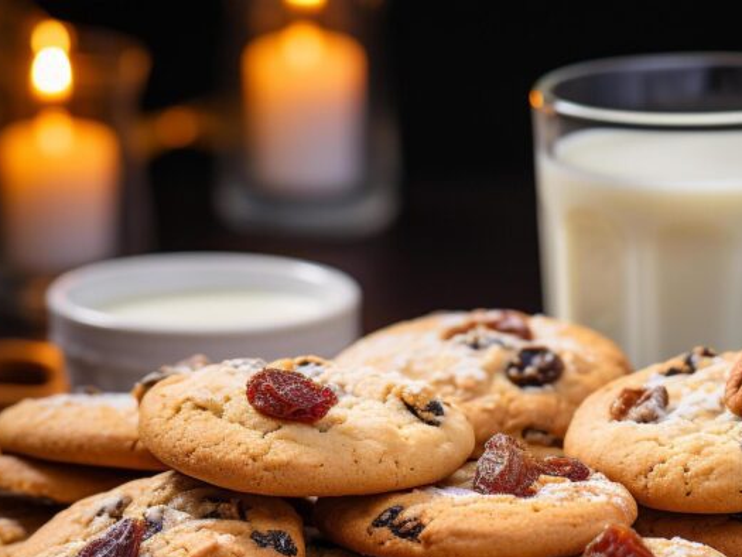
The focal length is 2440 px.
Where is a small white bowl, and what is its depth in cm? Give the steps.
Pixel: (195, 313)
Endpoints: (48, 325), (358, 298)
Size in the image = sqrt((358 - 48)^2 + (325 - 298)^2) = 311 px
Physical size: about 8.7 cm
Depth = focal length * physical size / size in the image = 2440 * 8.7 / 311 = 68.3 cm
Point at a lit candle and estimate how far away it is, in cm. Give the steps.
Pixel: (57, 178)
Endpoints: (43, 24), (60, 269)
Size in the image = sqrt((60 - 43)^2 + (269 - 24)^2) = 246 px
Physical size: about 8.7 cm
Depth = focal length * physical size / size in the image = 2440 * 8.7 / 246 = 86.3 cm
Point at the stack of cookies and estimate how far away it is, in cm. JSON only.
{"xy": [513, 536], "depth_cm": 49.6}
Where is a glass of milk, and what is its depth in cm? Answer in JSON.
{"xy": [703, 198], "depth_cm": 66.4}
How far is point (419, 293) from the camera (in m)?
0.881
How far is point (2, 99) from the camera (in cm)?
85.6
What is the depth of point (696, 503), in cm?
51.8
